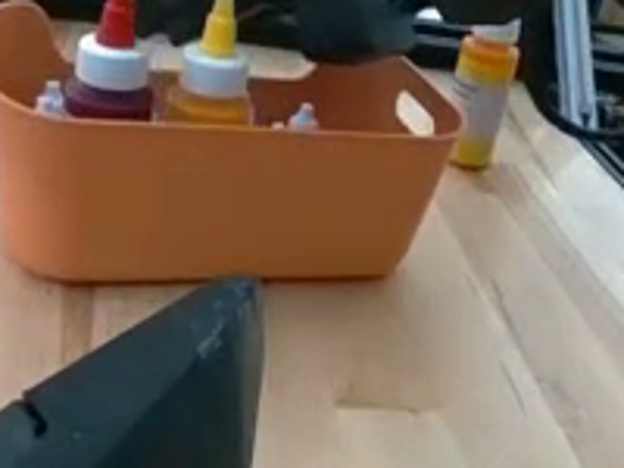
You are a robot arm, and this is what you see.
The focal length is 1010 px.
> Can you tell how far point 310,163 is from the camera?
43.6 centimetres
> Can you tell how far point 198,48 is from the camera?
44.6 centimetres
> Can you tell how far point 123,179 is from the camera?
41.9 centimetres
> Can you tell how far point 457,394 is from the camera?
42.3 centimetres
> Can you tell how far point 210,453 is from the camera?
8.9 centimetres
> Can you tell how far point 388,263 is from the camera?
47.9 centimetres
